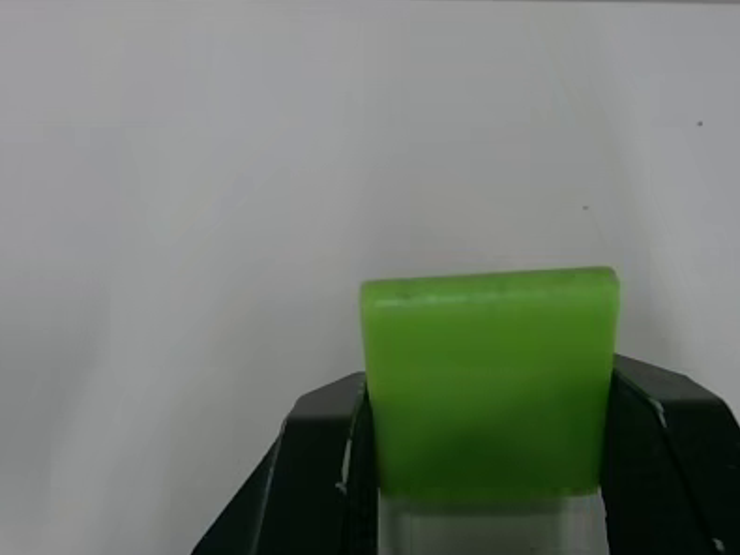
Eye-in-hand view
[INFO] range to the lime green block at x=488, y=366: 3 inches.
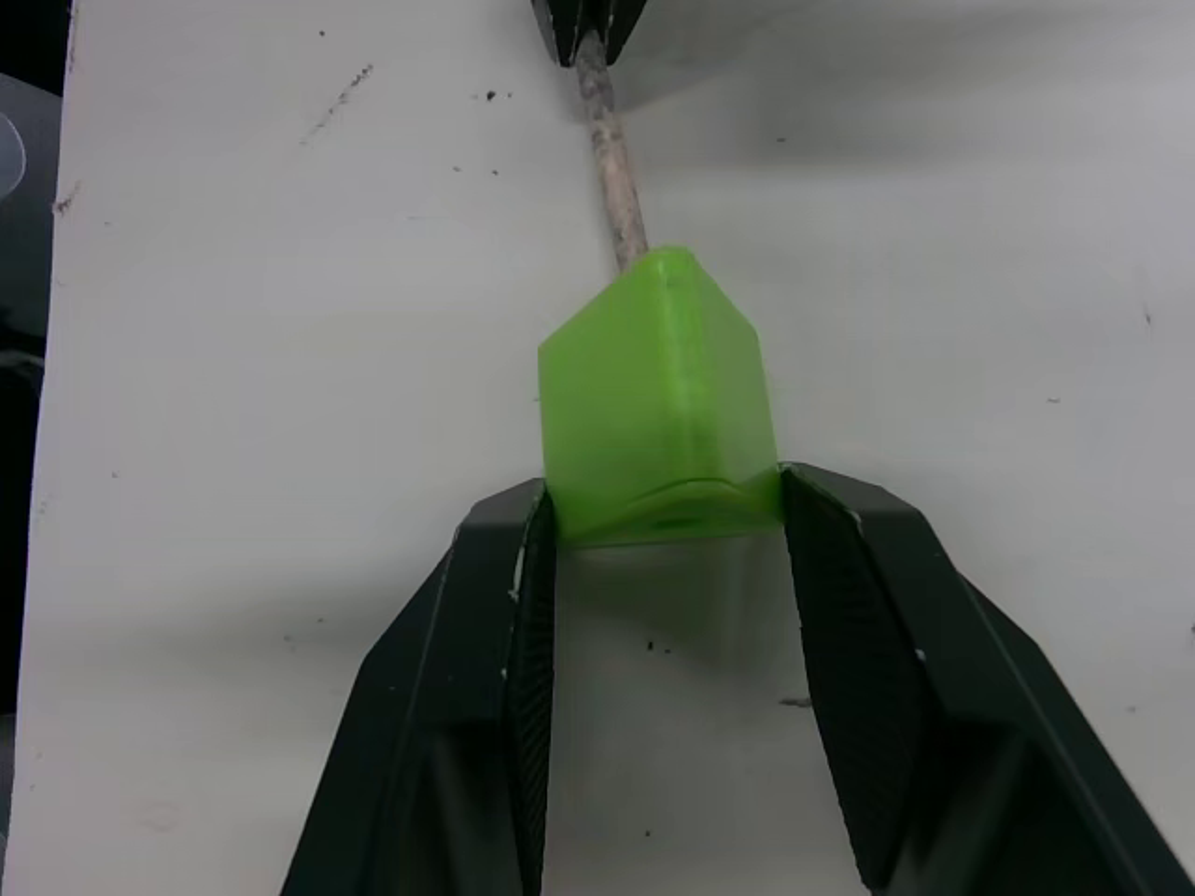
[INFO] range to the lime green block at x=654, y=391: 3 inches.
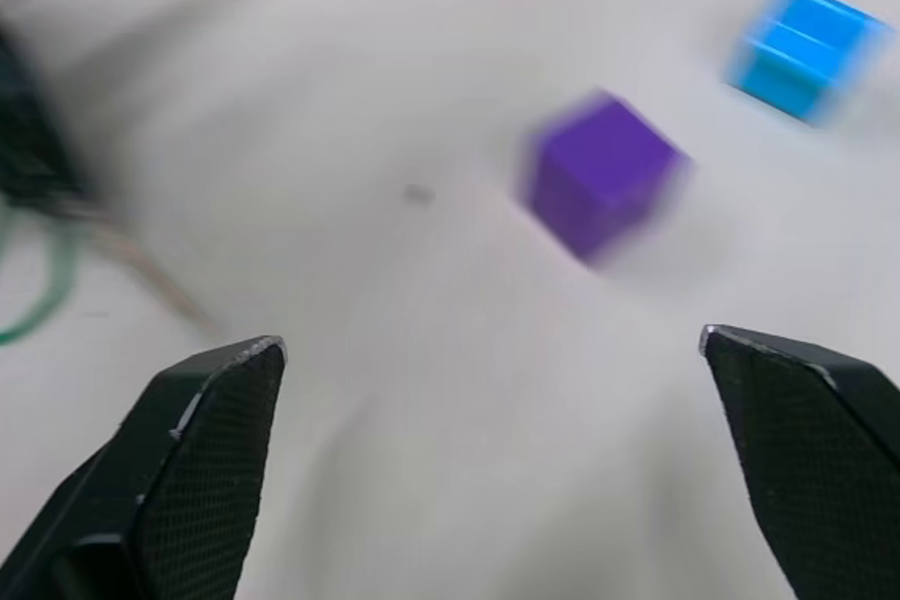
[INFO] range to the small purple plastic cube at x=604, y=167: 6 inches.
